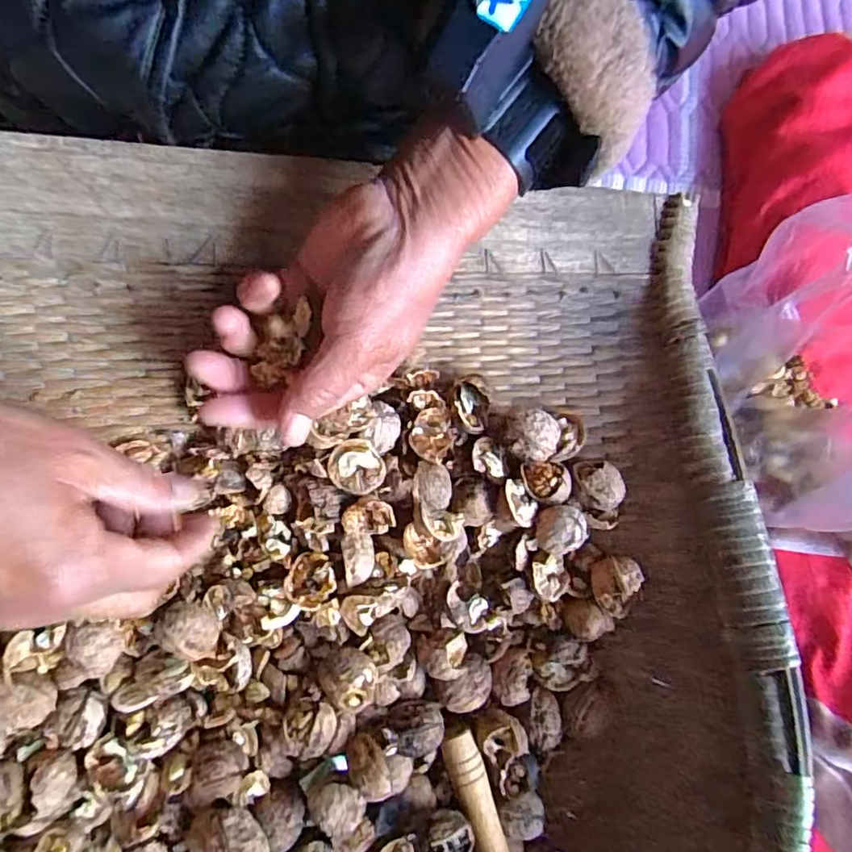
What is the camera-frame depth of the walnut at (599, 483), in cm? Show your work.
Edges: (575, 485), (625, 485)
True span across the line of sight ≈ 3.2 cm
Apparent span = 625 - 575 = 50 px
Focal length ≈ 560 px
Distance from the camera = focal length * true span / apparent span = 560 * 3.2 / 50 = 35.8 cm
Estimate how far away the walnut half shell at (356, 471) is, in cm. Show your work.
Edges: (326, 468), (386, 468)
True span across the line of sight ≈ 3.4 cm
Apparent span = 386 - 326 = 60 px
Distance from the camera = focal length * true span / apparent span = 560 * 3.4 / 60 = 31.7 cm
